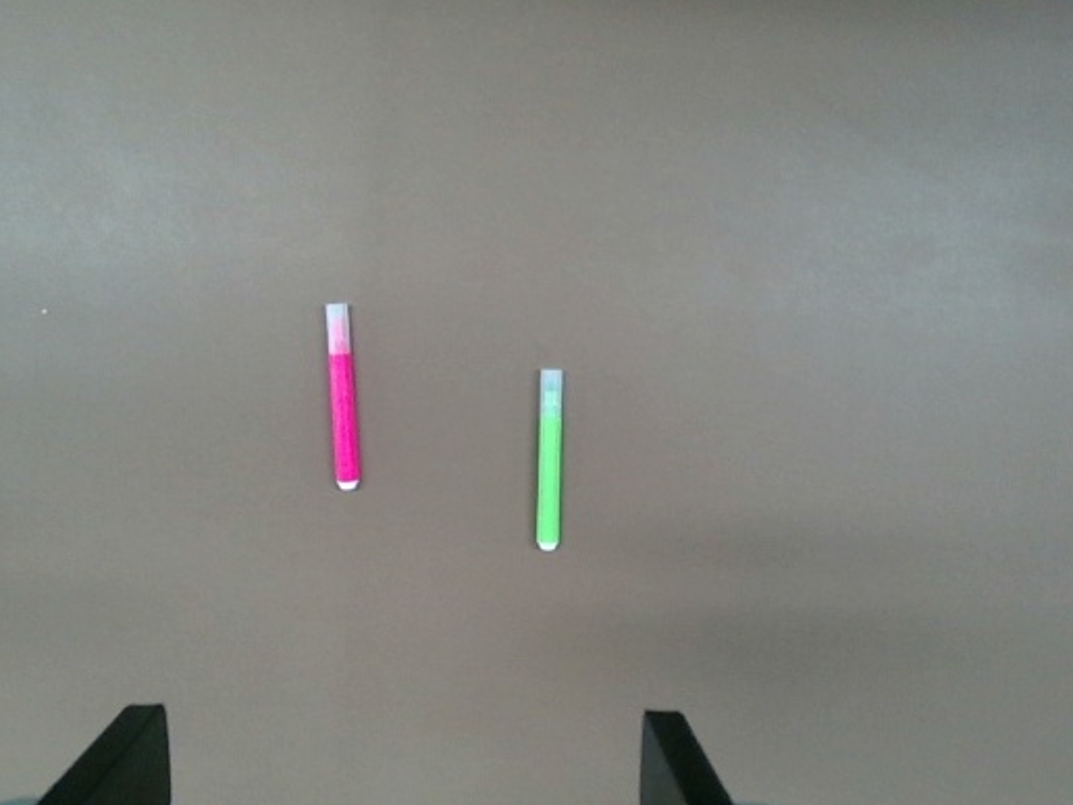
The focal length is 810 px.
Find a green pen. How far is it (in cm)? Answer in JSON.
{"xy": [552, 377], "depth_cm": 58.0}
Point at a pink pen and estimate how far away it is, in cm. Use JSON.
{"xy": [339, 315], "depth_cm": 57.1}
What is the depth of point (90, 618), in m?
0.60
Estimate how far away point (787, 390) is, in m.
0.59
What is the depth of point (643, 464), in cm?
59.3
